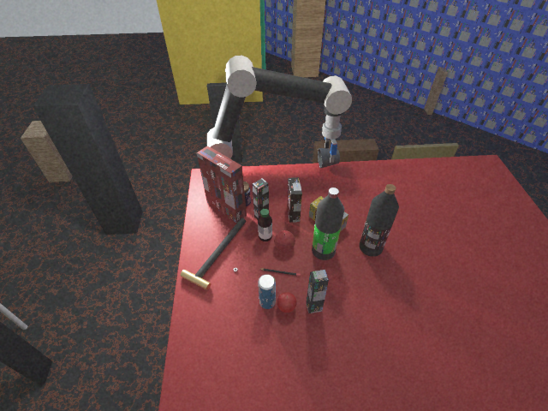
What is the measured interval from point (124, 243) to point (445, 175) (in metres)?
2.08

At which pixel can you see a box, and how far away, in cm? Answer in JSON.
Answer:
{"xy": [260, 196], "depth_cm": 129.7}

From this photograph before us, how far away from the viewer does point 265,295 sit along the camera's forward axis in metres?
1.08

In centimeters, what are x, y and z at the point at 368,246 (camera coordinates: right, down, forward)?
(33.8, 14.5, 125.4)

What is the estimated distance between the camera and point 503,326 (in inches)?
43.55

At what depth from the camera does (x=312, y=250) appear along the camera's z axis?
1300 mm

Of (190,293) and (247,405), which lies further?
(190,293)

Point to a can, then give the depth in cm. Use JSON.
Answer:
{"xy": [267, 291], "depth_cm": 106.0}

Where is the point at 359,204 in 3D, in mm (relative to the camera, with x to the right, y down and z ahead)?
(356, -5, 1466)

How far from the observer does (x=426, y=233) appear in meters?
1.36

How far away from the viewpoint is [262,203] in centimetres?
133.0

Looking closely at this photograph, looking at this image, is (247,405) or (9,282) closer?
(247,405)

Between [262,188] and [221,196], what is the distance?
179 millimetres

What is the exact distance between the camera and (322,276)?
3.304 ft

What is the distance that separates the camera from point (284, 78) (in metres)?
1.24

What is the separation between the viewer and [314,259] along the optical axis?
1.28 m

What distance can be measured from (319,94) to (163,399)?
110.2 cm

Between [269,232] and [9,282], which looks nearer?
[269,232]

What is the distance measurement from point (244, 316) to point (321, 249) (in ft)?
1.14

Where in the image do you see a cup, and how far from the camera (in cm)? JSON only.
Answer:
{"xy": [326, 157], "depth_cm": 152.2}
